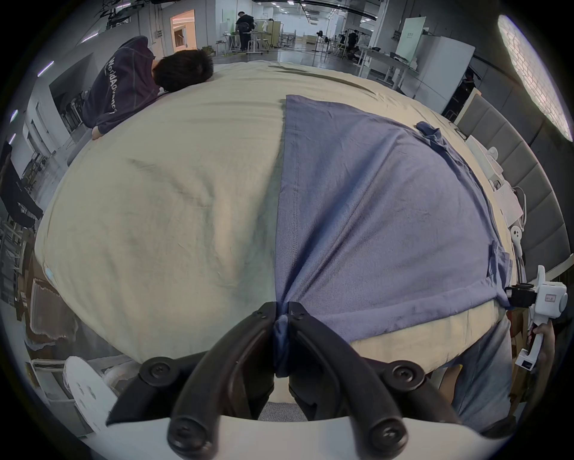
pixel (409, 254) observed depth ... 7.1 inches
pixel (239, 183) camera distance ... 7.8 inches
pixel (301, 163) or pixel (176, 258) in front ... pixel (176, 258)
depth margin pixel (391, 205) over pixel (333, 277) ... 1.8 inches
